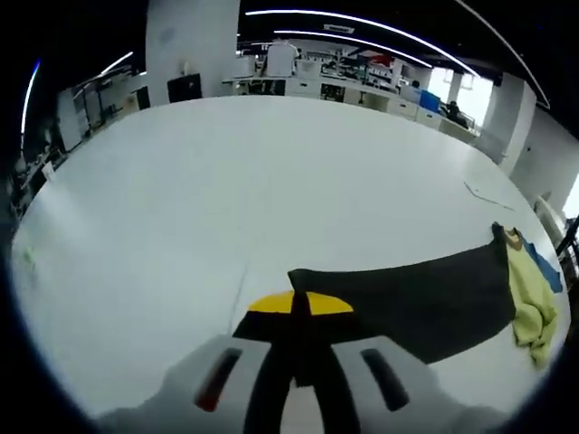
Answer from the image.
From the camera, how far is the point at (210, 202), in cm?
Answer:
21.6 centimeters.
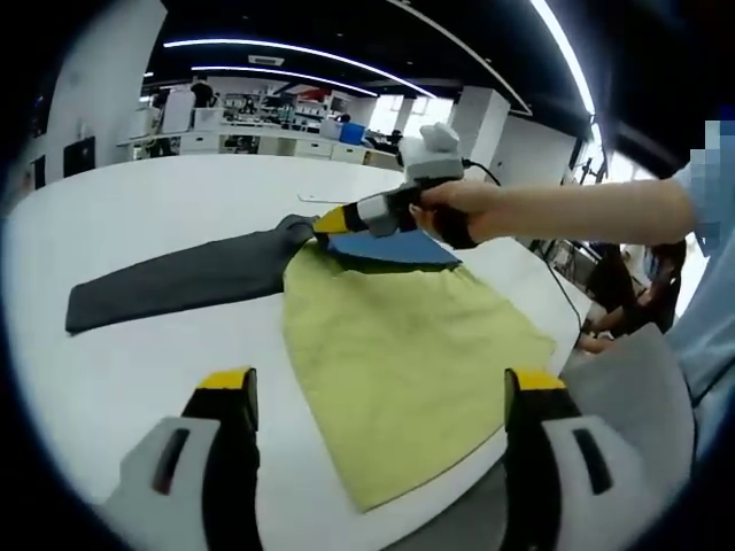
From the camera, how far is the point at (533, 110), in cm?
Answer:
347.1 centimeters.
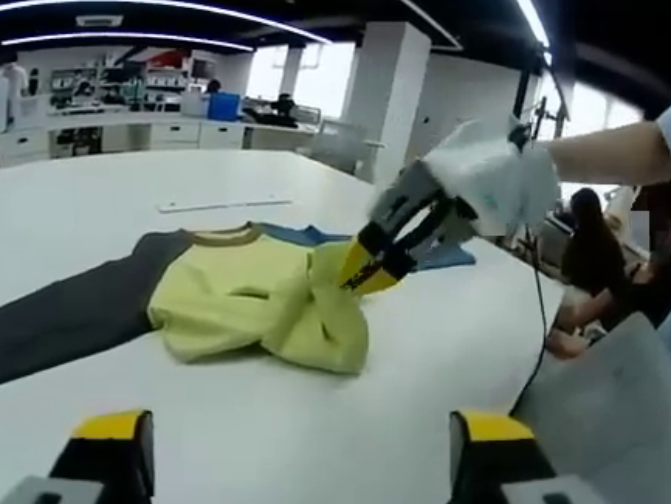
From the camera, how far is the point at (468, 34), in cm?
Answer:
372.3 centimeters.
